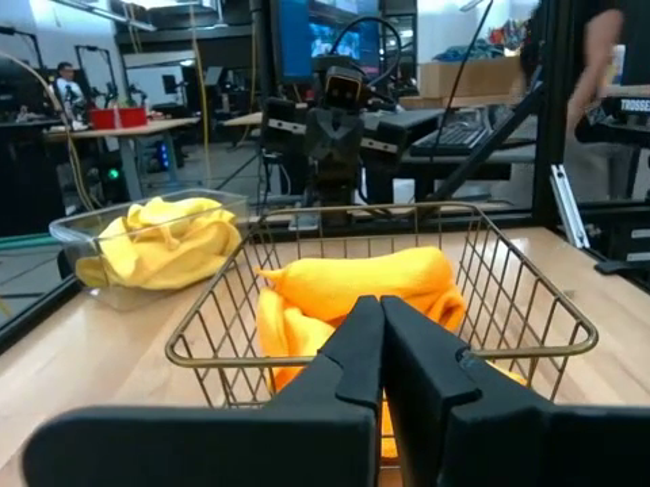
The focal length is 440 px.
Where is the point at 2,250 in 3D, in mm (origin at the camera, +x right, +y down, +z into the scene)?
(-2970, 69, 4095)

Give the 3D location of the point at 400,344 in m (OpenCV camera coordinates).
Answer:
(0.014, 0.019, 0.082)

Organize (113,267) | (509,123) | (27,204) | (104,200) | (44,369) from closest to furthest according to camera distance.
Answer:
1. (44,369)
2. (113,267)
3. (509,123)
4. (27,204)
5. (104,200)

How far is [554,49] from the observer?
2.224 feet

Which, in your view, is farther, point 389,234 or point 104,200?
point 104,200

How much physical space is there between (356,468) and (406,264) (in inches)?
15.36

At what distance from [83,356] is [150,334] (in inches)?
2.81

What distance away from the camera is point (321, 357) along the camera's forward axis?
7.4cm

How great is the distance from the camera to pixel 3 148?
165.25 inches

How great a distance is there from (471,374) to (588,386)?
1.223 ft

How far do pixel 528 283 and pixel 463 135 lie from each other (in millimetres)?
798

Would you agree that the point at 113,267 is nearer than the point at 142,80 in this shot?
Yes

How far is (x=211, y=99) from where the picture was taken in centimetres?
548.2

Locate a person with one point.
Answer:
[593,61]

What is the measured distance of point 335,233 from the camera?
0.782 metres

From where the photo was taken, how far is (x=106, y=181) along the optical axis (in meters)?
5.188

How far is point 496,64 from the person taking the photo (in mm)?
2479

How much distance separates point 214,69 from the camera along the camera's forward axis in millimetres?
5397
